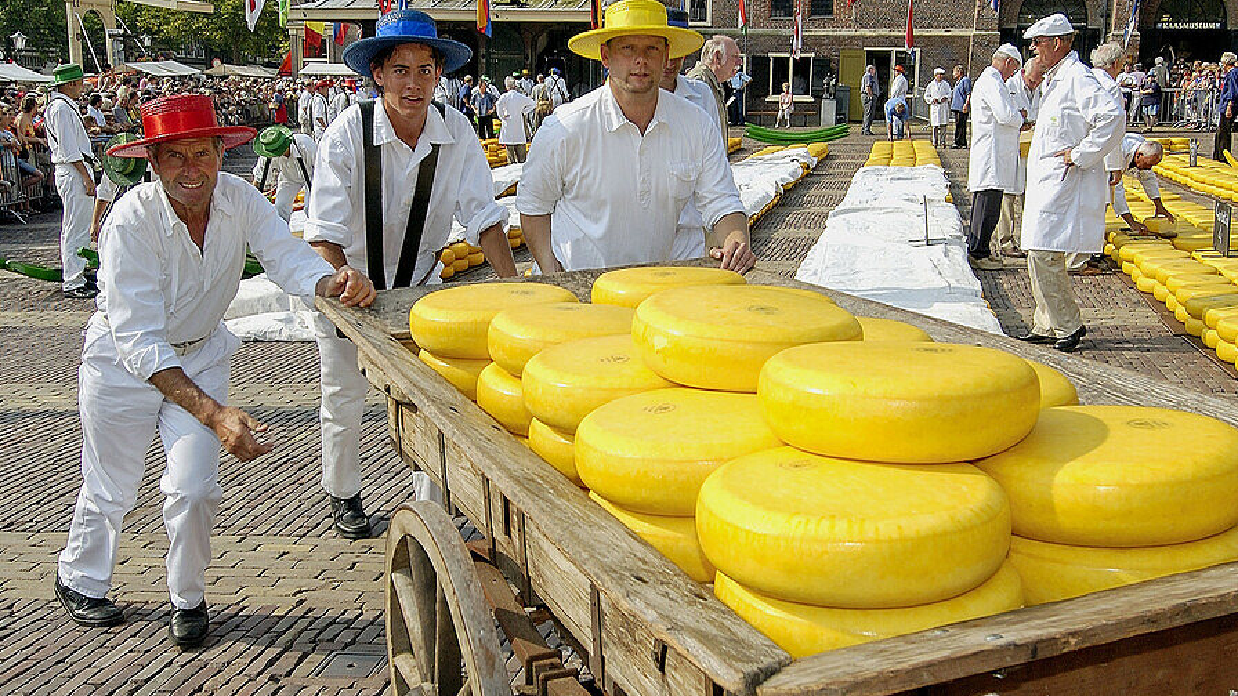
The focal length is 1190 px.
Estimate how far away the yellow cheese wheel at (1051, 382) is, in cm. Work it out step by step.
Endpoints: (1029, 362), (1079, 402)
True size ≈ 14.2 cm
Size in the image = √((1079 - 1029)² + (402 - 362)²) = 64 px
Distance = focal length × true size / size in the image = 1190 × 14.2 / 64 = 264.0 cm
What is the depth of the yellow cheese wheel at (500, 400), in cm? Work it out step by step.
Endpoints: (479, 374), (530, 420)
True size ≈ 17.4 cm
Size in the image = √((530 - 479)² + (420 - 374)²) = 69 px
Distance = focal length × true size / size in the image = 1190 × 17.4 / 69 = 300.1 cm
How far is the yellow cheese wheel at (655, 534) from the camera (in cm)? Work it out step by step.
Endpoints: (590, 491), (708, 582)
True size ≈ 28.2 cm
Size in the image = √((708 - 590)² + (582 - 491)²) = 149 px
Distance = focal length × true size / size in the image = 1190 × 28.2 / 149 = 225.2 cm
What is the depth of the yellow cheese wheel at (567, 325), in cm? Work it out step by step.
Endpoints: (493, 362), (632, 308)
True size ≈ 38.5 cm
Size in the image = √((632 - 493)² + (362 - 308)²) = 149 px
Distance = focal length × true size / size in the image = 1190 × 38.5 / 149 = 307.5 cm
